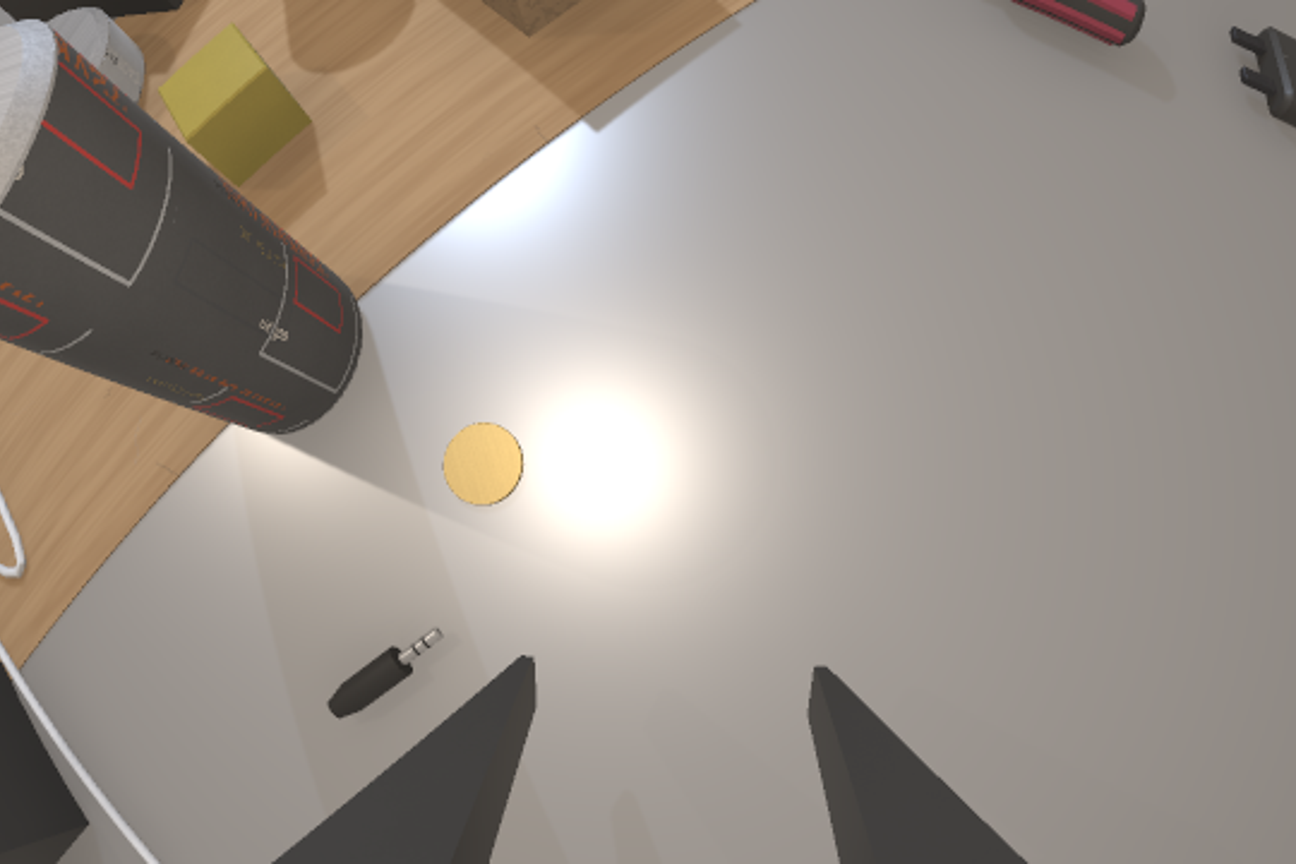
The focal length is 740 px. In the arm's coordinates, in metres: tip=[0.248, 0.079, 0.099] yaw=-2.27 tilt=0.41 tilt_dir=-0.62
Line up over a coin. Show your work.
Coin: at (483, 464)
Going straight down, the gripper lands at: (677, 668)
Error right in the image ≈ -0.055 m
Error up in the image ≈ 0.051 m
Image right, in the arm's axes = (cos(yaw), sin(yaw)) = (cos(-2.27), sin(-2.27)) = (-0.644, -0.765)
Image up, in the arm's axes = (-sin(yaw), cos(yaw)) = (0.765, -0.644)
Move = error right · image right + error up · image up = -0.055 · (-0.644, -0.765) + 0.051 · (0.765, -0.644) = (0.074, 0.009) m
Target = tip + move = (0.248, 0.079) + (0.074, 0.009) = (0.322, 0.088) m
Length of the move = √(0.074² + 0.009²) = 0.075 m
Already lined up (within 0.02 m)? 0.075 ≥ 0.02, so no
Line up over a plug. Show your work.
Plug: at (378, 675)
Going straight down, the gripper lands at: (677, 668)
Error right in the image ≈ -0.079 m
Error up in the image ≈ -0.007 m
Image right, in the arm's axes = (cos(yaw), sin(yaw)) = (cos(-2.27), sin(-2.27)) = (-0.644, -0.765)
Image up, in the arm's axes = (-sin(yaw), cos(yaw)) = (0.765, -0.644)
Move = error right · image right + error up · image up = -0.079 · (-0.644, -0.765) + (-0.007) · (0.765, -0.644) = (0.046, 0.065) m
Target = tip + move = (0.248, 0.079) + (0.046, 0.065) = (0.294, 0.144) m
Length of the move = √(0.046² + 0.065²) = 0.080 m
Already lined up (within 0.02 m)? 0.080 ≥ 0.02, so no
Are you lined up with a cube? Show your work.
Cube: at (234, 106)
Going straight down, the gripper lands at: (677, 668)
Error right in the image ≈ -0.143 m
Error up in the image ≈ 0.155 m
Image right, in the arm's axes = (cos(yaw), sin(yaw)) = (cos(-2.27), sin(-2.27)) = (-0.644, -0.765)
Image up, in the arm's axes = (-sin(yaw), cos(yaw)) = (0.765, -0.644)
Move = error right · image right + error up · image up = -0.143 · (-0.644, -0.765) + 0.155 · (0.765, -0.644) = (0.211, 0.010) m
Target = tip + move = (0.248, 0.079) + (0.211, 0.010) = (0.459, 0.089) m
Length of the move = √(0.211² + 0.010²) = 0.211 m
Lined up (within 0.02 m)? 0.211 ≥ 0.02, so no
